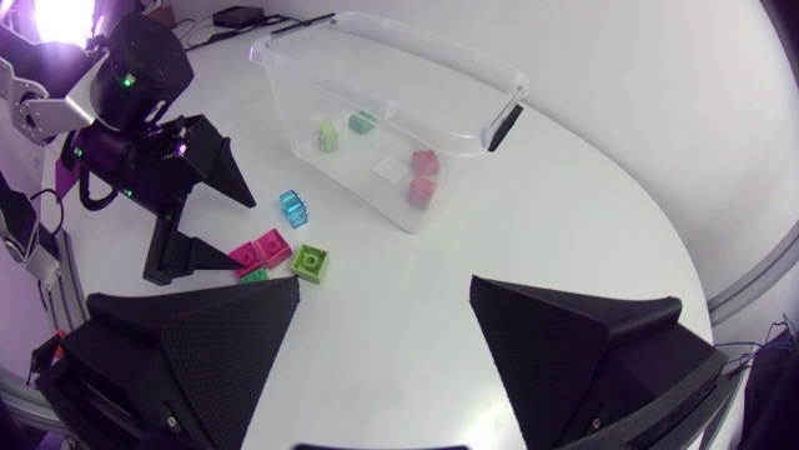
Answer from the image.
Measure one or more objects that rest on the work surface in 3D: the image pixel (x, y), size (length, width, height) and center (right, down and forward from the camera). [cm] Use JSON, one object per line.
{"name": "blue translucent toy block", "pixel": [295, 209], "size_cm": [3.4, 2.4, 3.0], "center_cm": [-12.6, -1.5, 32.4]}

